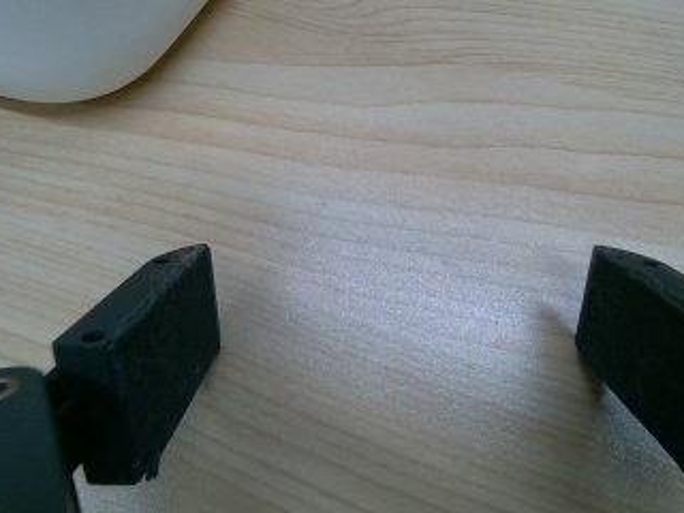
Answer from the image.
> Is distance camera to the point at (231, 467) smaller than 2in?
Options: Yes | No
No
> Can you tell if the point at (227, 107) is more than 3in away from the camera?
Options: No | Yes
Yes
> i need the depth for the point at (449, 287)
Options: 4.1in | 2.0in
4.1in
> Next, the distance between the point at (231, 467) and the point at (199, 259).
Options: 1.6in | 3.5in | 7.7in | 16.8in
1.6in
